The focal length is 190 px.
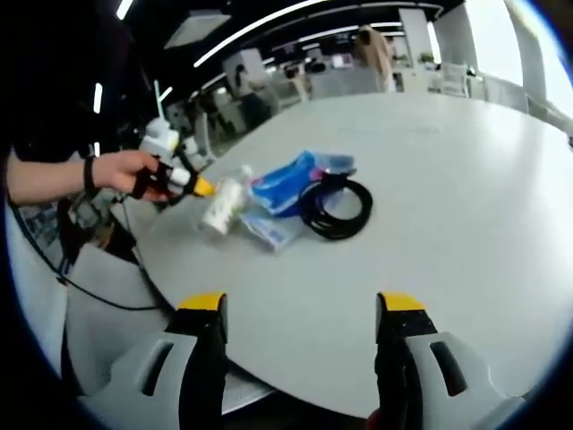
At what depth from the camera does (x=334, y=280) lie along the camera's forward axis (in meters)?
0.194

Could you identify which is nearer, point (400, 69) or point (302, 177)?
point (302, 177)

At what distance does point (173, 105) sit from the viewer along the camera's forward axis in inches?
140.68

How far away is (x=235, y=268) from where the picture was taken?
0.814ft

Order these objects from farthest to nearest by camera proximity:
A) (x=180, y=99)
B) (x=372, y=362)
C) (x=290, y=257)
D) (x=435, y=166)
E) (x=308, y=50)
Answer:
(x=180, y=99) → (x=308, y=50) → (x=435, y=166) → (x=290, y=257) → (x=372, y=362)

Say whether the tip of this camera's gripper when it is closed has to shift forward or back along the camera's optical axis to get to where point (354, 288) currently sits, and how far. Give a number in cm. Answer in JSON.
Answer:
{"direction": "forward", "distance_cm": 5.1}

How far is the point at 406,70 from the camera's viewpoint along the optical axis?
1.878 m

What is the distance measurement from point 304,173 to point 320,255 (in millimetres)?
147

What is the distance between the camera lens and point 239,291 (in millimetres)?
218

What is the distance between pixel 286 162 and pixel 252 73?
3731 millimetres

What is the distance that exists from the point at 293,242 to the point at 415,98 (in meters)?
0.830

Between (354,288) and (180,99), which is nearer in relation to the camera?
(354,288)

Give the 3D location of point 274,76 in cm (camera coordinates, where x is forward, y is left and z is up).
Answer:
(303.0, 40.9, 260.4)

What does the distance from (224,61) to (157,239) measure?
4.332m

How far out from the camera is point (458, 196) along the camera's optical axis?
0.682 feet

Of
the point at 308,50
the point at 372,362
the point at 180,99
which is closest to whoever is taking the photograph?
the point at 372,362

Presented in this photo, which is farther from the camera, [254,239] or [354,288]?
[254,239]

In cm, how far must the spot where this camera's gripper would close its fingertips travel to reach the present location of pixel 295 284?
8.3

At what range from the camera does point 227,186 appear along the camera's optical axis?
297 millimetres

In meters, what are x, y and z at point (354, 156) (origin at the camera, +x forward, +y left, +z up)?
(0.372, -0.122, 0.112)

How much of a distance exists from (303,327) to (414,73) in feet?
10.707

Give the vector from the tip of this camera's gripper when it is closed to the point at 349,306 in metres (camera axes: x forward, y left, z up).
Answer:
(0.038, -0.043, -0.041)

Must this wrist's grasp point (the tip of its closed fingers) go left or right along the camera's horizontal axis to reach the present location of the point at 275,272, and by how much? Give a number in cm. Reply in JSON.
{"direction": "left", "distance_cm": 3.6}

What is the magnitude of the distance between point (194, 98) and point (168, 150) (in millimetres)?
4721

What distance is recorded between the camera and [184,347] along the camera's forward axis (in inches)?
1.95

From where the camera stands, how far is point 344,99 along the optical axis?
2.662 ft

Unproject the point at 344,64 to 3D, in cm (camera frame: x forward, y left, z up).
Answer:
(248.6, -84.3, 252.0)
